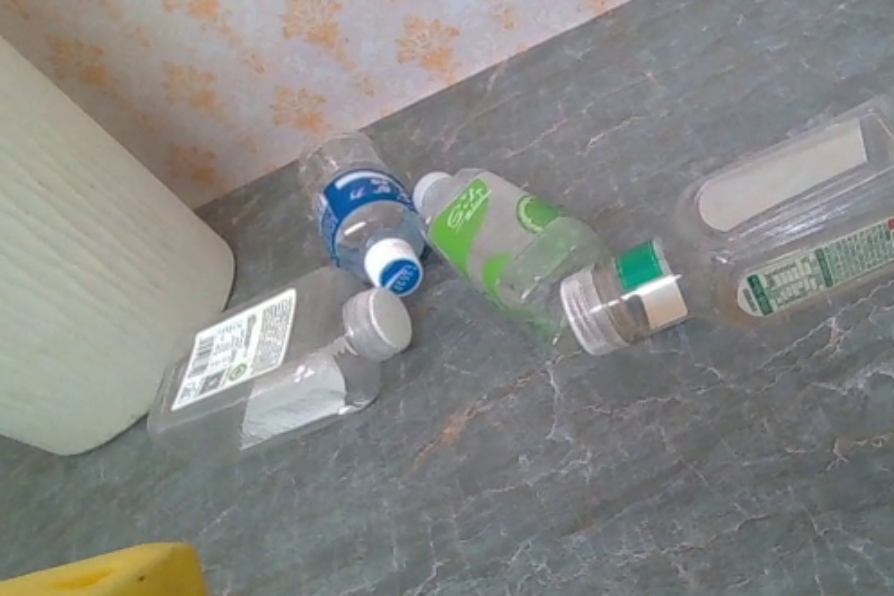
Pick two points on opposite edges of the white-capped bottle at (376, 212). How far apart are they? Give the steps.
Physical size ≈ 5.8 cm
Edges: (322, 234), (409, 200)
Size in the image = √((409 - 322)² + (234 - 200)²) = 93 px
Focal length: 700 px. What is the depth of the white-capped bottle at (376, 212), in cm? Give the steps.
Depth = focal length × physical size / size in the image = 700 × 5.8 / 93 = 43.7 cm
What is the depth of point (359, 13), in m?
0.561
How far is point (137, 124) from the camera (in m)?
0.653
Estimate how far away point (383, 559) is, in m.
0.345
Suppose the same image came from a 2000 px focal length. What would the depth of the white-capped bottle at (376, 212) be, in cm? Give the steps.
Depth = focal length × physical size / size in the image = 2000 × 5.8 / 93 = 124.7 cm
